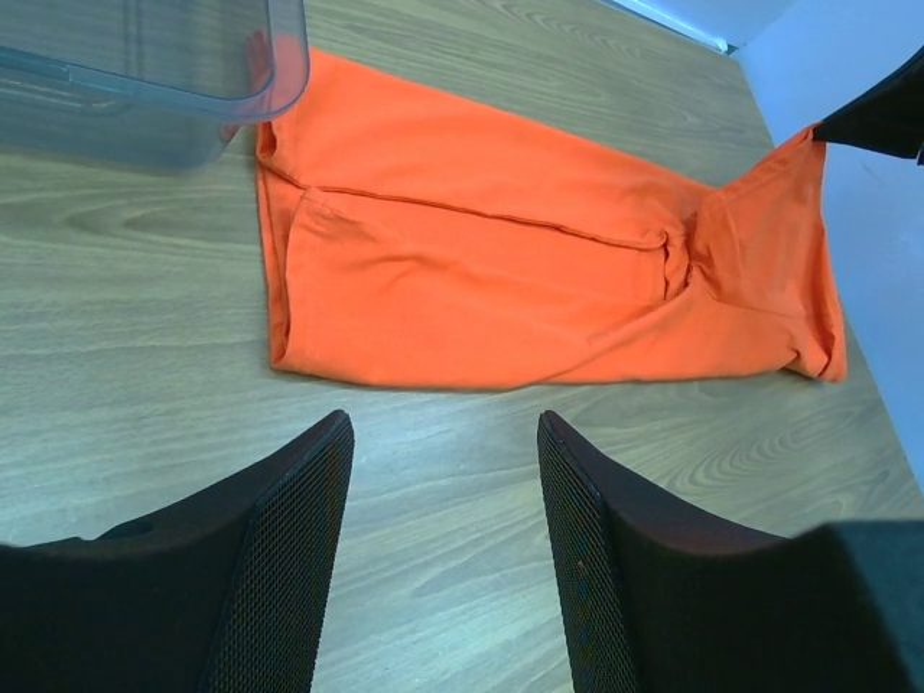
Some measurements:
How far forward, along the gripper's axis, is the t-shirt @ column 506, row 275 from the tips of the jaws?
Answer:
21.3 centimetres more.
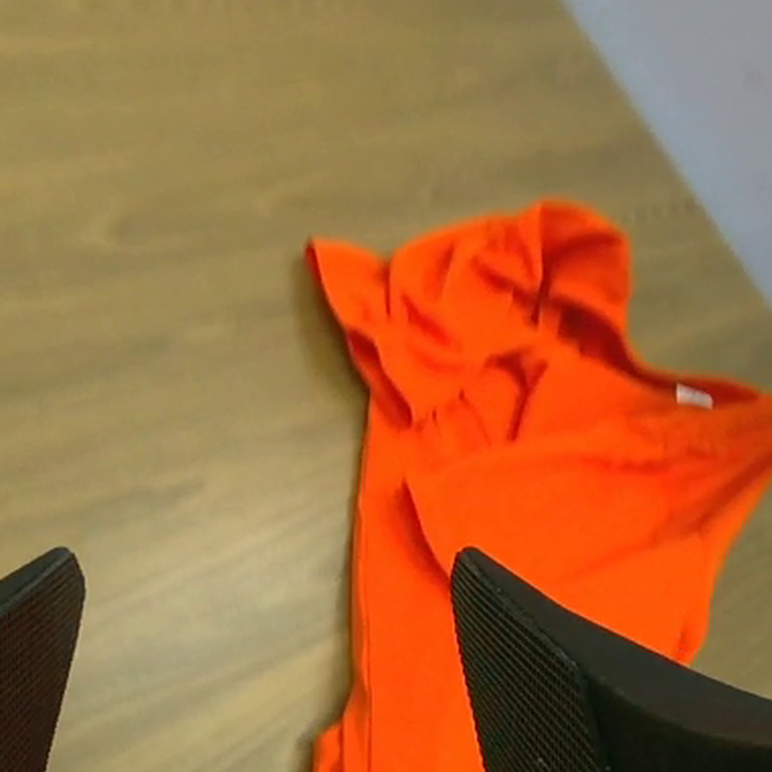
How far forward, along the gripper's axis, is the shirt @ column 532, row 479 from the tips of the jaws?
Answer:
21.0 centimetres more.
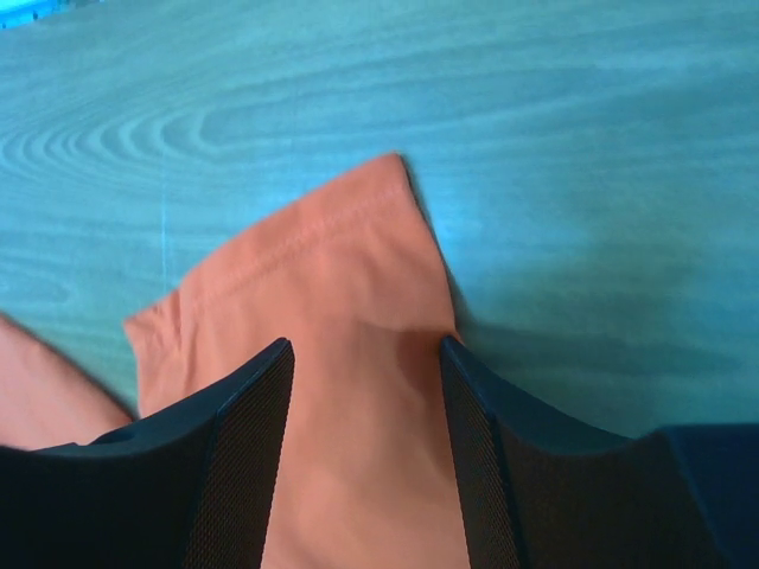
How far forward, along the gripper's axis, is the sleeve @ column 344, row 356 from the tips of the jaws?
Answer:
1.0 centimetres more.
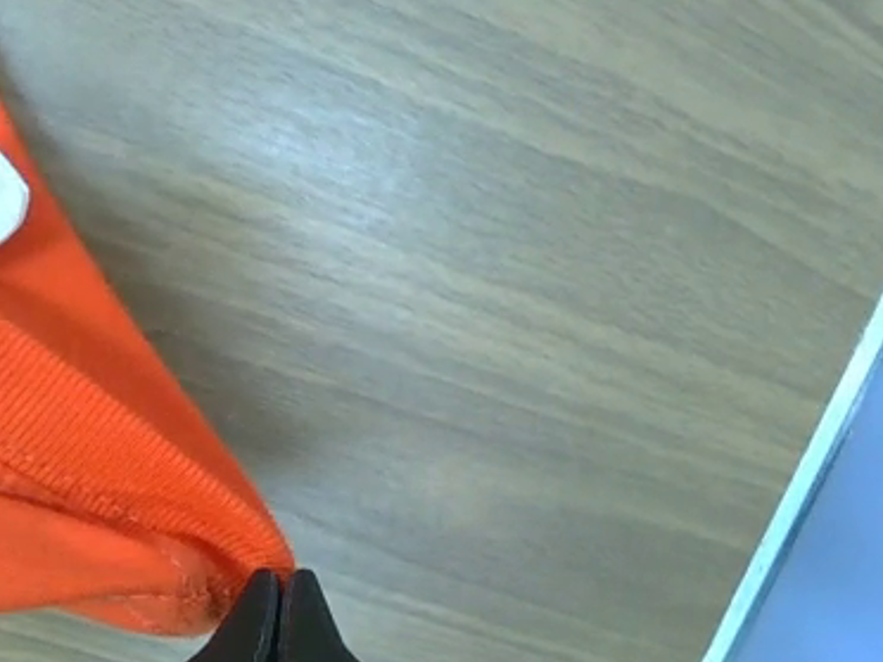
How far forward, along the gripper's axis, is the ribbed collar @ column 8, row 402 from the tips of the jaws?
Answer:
4.0 centimetres more.
